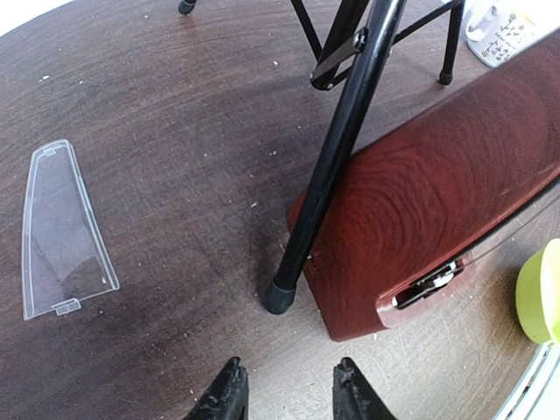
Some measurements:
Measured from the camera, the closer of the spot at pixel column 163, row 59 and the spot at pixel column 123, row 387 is the spot at pixel column 123, row 387.
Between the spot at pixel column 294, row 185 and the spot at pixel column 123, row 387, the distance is 19.1 centimeters.
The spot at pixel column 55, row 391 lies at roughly 13.6 centimeters from the camera.
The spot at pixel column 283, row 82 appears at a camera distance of 26.5 centimeters.
